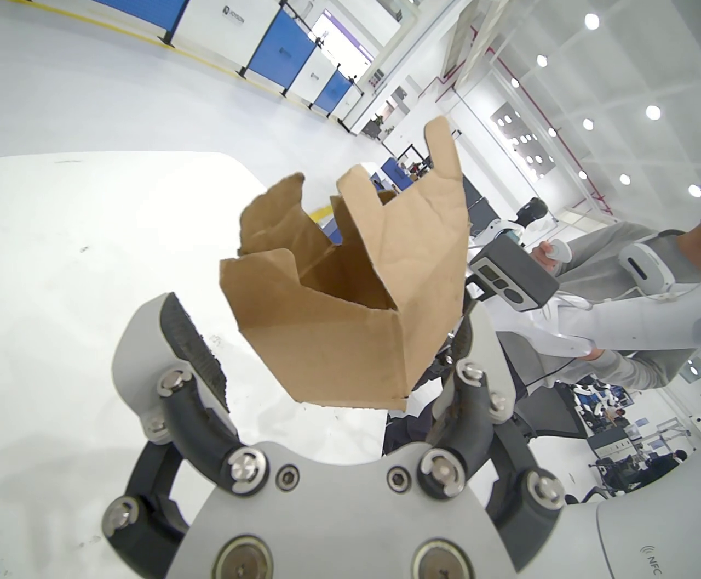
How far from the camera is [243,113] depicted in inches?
105.52

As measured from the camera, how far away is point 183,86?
209.9 centimetres

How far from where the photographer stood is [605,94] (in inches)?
166.02

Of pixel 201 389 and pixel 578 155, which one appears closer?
pixel 201 389

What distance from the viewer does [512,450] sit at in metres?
0.070

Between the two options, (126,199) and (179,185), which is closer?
(126,199)

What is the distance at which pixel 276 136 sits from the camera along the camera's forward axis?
2955 millimetres

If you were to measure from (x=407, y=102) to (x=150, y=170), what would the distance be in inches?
312.51

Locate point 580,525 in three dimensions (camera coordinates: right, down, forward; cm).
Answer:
(28.7, 27.6, 27.6)

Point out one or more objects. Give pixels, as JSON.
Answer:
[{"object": "carton", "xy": [351, 308]}]

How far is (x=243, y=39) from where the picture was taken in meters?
3.032

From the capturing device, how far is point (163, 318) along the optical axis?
0.272 feet

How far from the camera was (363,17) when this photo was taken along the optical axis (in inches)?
204.09

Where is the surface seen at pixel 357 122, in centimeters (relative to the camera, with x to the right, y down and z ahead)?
(40.3, -417.5, 623.7)

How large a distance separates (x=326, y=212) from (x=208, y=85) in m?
1.722

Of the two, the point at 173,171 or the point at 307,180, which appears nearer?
the point at 173,171

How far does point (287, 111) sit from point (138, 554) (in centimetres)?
498.7

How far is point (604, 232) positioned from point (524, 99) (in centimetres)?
746.6
